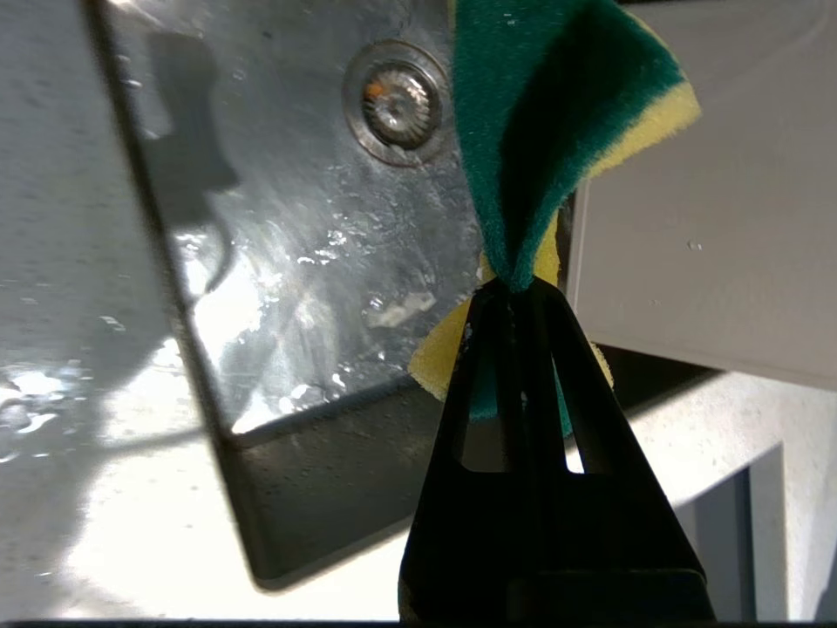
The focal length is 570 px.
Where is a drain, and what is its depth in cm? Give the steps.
Position in the image: (394, 84)
Endpoints: (396, 41), (396, 164)
Size in the image = 164 - 41 = 123 px
Physical size ≈ 11.9 cm
Distance = focal length · physical size / size in the image = 570 · 11.9 / 123 = 55.1 cm
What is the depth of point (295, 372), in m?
0.526
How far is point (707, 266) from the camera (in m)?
0.327
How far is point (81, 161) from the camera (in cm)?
25.2
